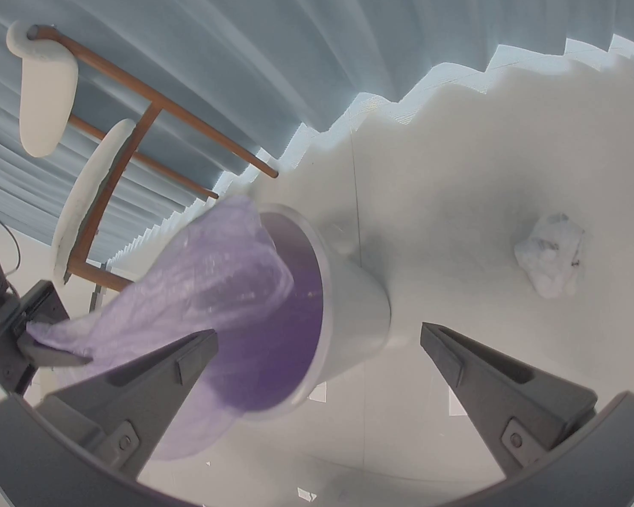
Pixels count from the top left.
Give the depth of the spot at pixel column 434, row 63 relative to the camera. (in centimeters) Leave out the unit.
38.8
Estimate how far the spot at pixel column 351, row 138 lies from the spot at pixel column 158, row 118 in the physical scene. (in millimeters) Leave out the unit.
565
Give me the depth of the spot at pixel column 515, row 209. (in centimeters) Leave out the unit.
28.4
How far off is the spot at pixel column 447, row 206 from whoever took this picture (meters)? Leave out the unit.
0.358
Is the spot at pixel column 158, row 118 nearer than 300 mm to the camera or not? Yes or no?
No.
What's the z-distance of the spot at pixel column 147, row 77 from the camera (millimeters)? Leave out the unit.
334
